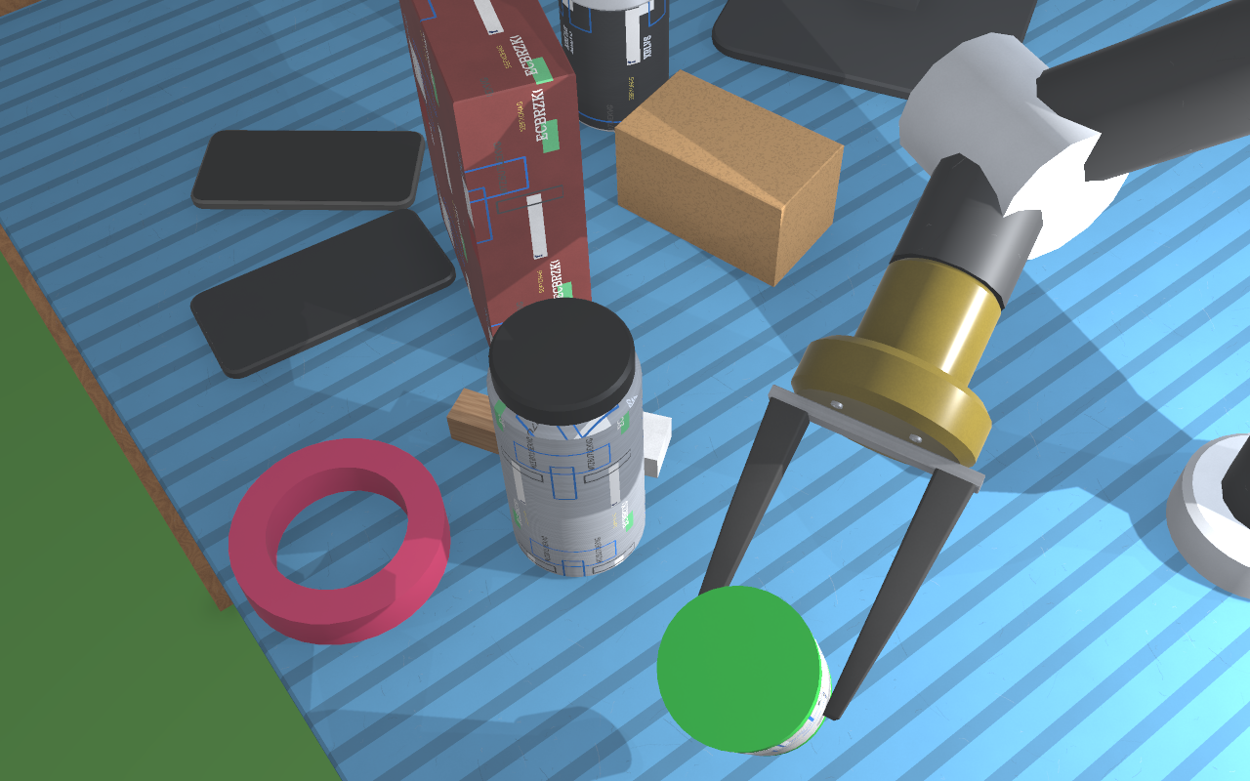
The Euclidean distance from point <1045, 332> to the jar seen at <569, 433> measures 35.2 centimetres.
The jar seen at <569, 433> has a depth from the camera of 56.9 centimetres.
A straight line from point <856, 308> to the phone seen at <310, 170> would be 38.3 centimetres long.
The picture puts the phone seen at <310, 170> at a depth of 86.4 centimetres.
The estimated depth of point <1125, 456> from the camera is 71.6 centimetres.
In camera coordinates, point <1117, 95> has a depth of 49.6 centimetres.
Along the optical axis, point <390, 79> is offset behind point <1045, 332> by 16.1 centimetres.
